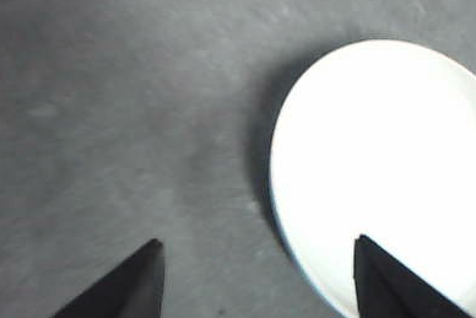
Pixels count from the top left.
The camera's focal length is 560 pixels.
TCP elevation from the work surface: 23.7 cm
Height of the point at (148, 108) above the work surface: 0.0 cm
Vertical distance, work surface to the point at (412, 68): 1.7 cm
